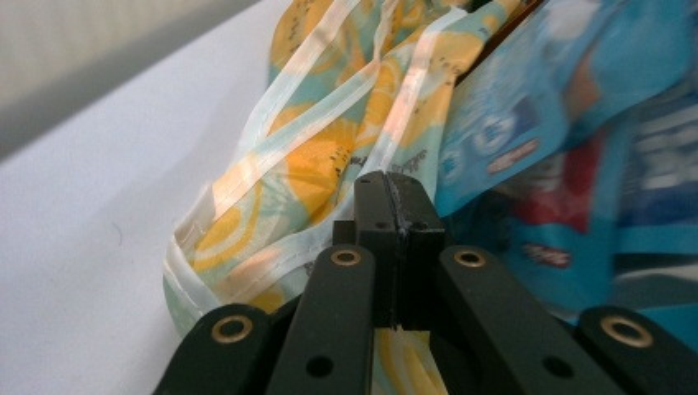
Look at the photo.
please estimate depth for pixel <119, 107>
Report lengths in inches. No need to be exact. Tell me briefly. In this image, the depth of pixel <119, 107> is roughly 5 inches.
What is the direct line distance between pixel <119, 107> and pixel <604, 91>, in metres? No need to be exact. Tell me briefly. The distance of pixel <119, 107> from pixel <604, 91> is about 0.13 metres.
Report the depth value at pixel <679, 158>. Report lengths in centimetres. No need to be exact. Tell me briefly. The range from the camera to pixel <679, 158> is 6 centimetres.
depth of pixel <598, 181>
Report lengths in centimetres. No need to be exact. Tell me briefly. The z-distance from the camera to pixel <598, 181> is 7 centimetres.
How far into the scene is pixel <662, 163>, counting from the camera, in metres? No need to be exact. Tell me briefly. Pixel <662, 163> lies at roughly 0.06 metres from the camera.
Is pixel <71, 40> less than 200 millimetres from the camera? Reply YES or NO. YES
